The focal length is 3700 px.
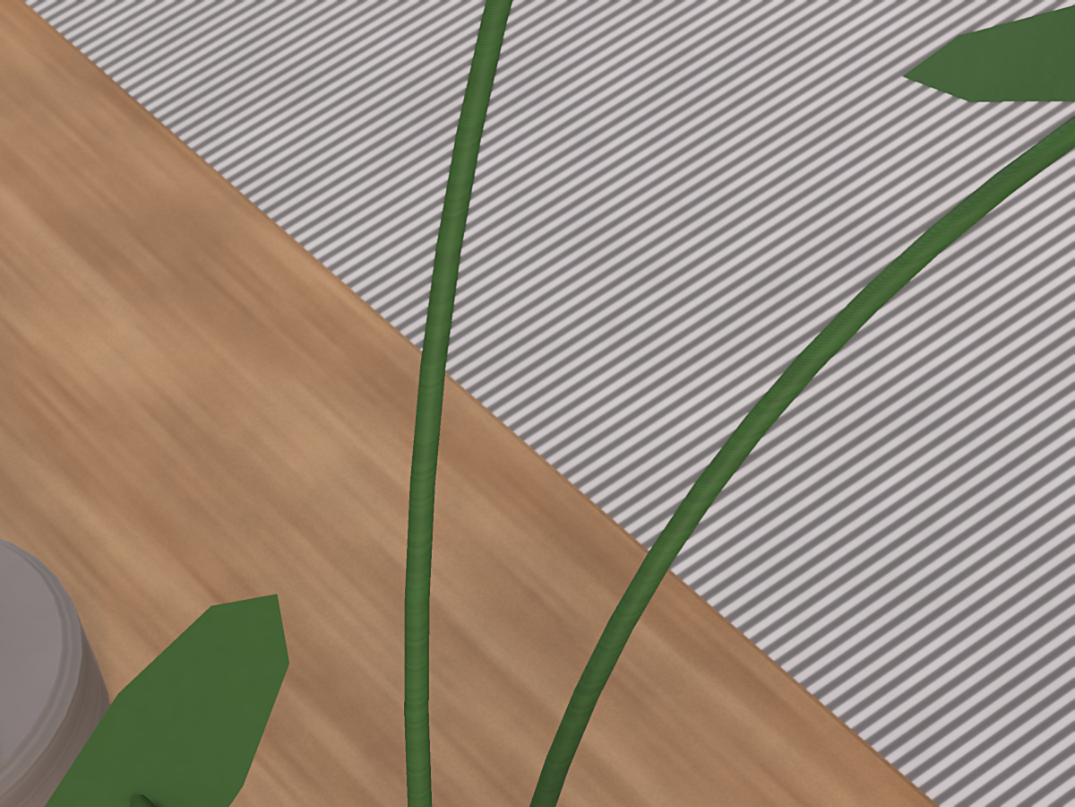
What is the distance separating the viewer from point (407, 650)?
0.577 meters

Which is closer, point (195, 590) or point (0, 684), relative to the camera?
point (0, 684)

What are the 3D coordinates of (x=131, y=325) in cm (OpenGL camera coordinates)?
(-11.8, 2.3, -107.0)

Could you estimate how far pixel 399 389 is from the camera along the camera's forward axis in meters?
1.029

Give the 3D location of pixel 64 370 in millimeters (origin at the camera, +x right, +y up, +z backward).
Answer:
(-136, 9, -1062)

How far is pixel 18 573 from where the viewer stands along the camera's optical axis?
3.132 feet

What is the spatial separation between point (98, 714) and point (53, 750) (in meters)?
0.027

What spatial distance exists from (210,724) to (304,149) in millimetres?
1746

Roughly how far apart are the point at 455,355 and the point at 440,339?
1.674 m

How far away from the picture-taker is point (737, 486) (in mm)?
2109

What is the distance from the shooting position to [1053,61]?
22.60 inches

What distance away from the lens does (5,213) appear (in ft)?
3.669

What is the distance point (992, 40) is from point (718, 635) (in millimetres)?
379

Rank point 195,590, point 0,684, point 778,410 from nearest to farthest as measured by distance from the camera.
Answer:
point 778,410 → point 0,684 → point 195,590

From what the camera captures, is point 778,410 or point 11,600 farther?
point 11,600

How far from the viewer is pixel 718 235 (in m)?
2.265

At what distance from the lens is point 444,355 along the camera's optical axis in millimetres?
561

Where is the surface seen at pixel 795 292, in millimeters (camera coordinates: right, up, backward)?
(155, 66, -2215)

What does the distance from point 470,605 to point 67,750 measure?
11.3 cm

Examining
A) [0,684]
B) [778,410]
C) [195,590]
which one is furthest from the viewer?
[195,590]

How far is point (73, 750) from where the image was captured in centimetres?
92.7

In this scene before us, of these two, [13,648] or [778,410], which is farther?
[13,648]
